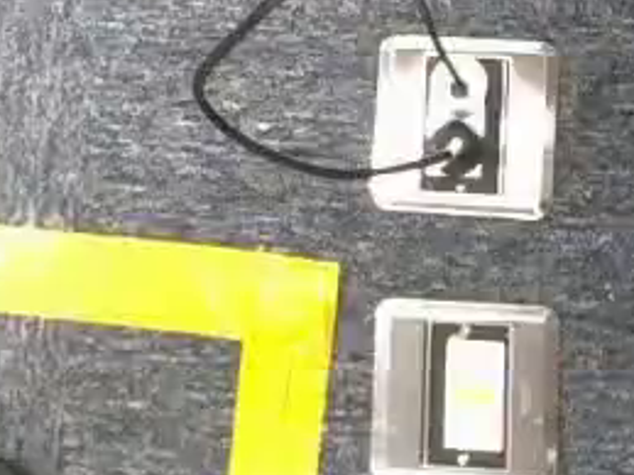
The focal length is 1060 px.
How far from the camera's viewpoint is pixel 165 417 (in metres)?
0.733

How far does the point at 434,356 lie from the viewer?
0.711m

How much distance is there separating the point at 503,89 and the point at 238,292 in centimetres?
22.6

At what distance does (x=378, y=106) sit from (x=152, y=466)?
11.44 inches

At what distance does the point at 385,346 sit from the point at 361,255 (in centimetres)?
6.2

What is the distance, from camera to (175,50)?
0.736 meters

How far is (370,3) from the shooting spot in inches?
28.31

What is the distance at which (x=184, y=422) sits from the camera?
2.400ft

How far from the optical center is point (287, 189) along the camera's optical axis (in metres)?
0.725

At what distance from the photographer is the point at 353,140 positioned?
72.0cm

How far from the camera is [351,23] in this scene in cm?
72.1

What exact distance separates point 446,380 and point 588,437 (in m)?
0.097

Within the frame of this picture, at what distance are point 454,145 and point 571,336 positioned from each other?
146 mm

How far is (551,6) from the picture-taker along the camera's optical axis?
27.70 inches

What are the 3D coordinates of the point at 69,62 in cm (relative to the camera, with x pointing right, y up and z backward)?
(-17.8, 12.6, -74.5)

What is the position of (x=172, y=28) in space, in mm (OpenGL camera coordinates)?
(-103, 149, -736)

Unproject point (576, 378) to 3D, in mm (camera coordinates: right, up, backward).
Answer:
(168, -90, -700)

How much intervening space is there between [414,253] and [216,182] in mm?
144
